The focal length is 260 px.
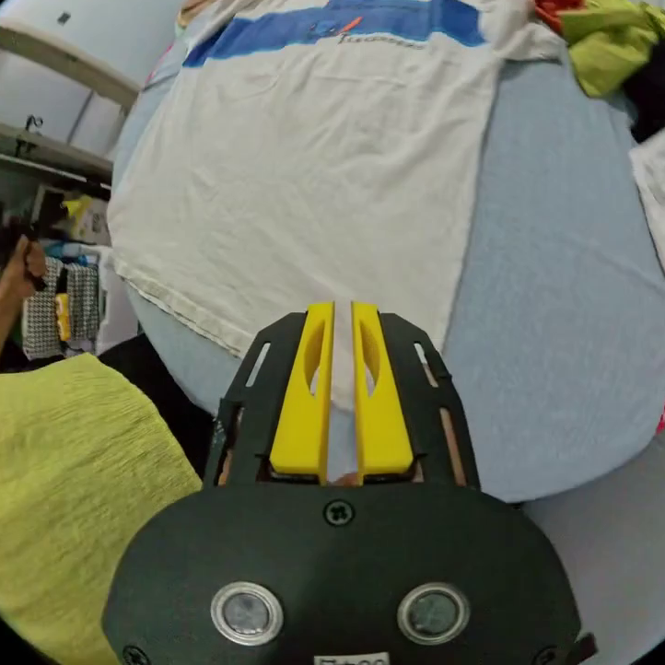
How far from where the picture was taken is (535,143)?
10.48 inches

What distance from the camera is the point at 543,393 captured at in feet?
1.008

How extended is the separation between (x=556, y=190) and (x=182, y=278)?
0.701 meters

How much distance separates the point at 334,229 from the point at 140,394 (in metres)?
0.442

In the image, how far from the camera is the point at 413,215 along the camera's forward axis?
341 millimetres

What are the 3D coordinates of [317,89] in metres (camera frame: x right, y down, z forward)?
(-0.035, -0.459, 0.356)

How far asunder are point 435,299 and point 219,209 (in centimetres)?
42.0

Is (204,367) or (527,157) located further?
(204,367)

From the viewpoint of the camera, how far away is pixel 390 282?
0.360 meters

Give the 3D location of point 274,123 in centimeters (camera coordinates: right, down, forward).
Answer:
(-11.5, -39.3, 38.5)

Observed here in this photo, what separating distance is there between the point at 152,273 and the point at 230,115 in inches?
15.34

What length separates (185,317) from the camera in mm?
484

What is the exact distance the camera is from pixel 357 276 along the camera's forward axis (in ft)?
1.225

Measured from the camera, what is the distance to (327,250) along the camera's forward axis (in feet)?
1.256

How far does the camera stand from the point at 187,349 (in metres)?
0.495

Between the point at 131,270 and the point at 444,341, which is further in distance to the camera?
the point at 131,270

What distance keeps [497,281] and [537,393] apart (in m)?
0.185

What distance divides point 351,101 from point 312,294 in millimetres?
355

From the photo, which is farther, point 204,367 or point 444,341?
point 204,367

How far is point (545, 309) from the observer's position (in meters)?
0.297

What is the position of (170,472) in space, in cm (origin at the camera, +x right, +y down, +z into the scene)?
(-25.9, 22.6, 33.1)
